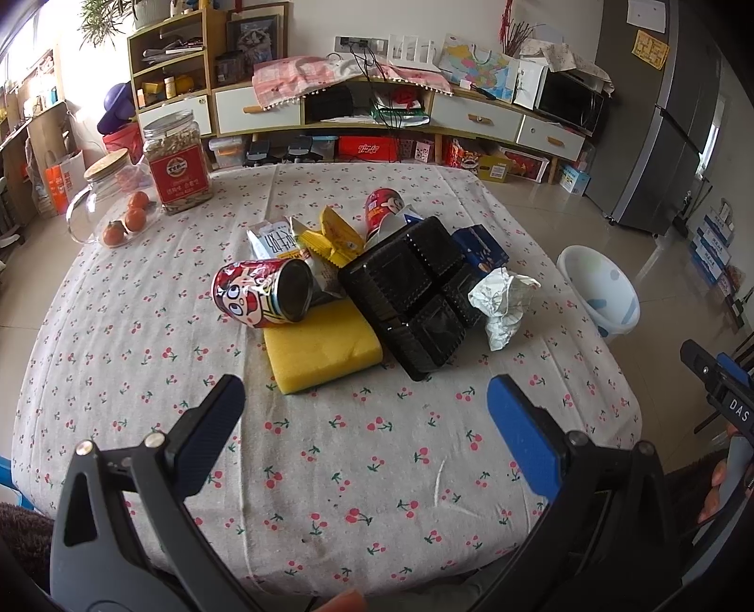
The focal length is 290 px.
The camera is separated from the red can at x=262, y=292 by 8 inches.
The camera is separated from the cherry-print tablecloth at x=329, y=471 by 7 inches.
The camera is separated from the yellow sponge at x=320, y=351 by 9 inches.
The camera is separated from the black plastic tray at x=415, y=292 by 9 inches.
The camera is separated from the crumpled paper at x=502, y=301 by 8 inches.
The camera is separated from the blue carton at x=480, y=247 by 11 inches.
